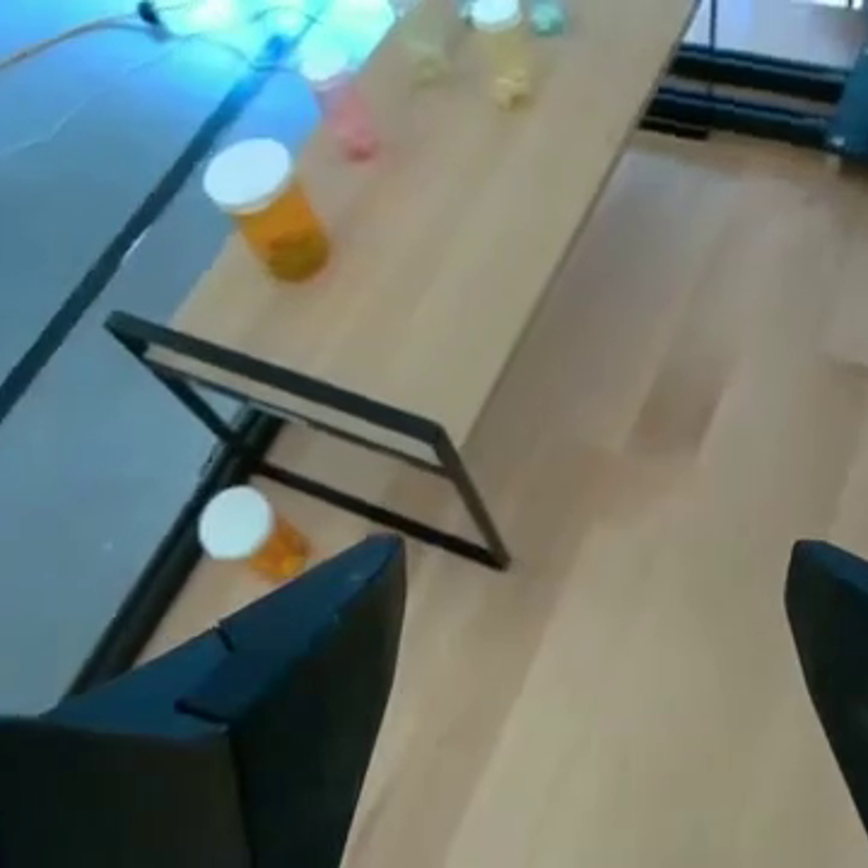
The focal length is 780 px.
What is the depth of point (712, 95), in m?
0.657
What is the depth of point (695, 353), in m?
0.556
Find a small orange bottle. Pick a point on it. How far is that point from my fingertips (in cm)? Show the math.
Where the fingertips would meet: at (599, 578), depth ≈ 11.0 cm
Small orange bottle: at (249, 534), depth ≈ 46.5 cm
Forward = object depth - fingertip depth = 46.5 - 11.0 = 35.5 cm
Right of the fingertips ≈ -17.5 cm
Down from the fingertips ≈ 3.6 cm
Distance = √(forward² + right² + down²) = √(35.5² + (-17.5)² + 3.6²) = 39.7 cm
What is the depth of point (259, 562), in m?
0.484
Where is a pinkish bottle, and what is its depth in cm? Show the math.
Location: (324, 63)
Edge pixels: (318, 51), (368, 158)
Apparent span = √((368 - 318)² + (158 - 51)²) = 118 px
Real span ≈ 6.5 cm
Distance = focal length × real span / apparent span = 780 × 6.5 / 118 = 43.0 cm
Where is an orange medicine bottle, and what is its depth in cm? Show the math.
Location: (256, 191)
Edge pixels: (242, 233), (300, 186)
Apparent span = √((300 - 242)² + (233 - 186)²) = 75 px
Real span ≈ 3.9 cm
Distance = focal length × real span / apparent span = 780 × 3.9 / 75 = 40.6 cm
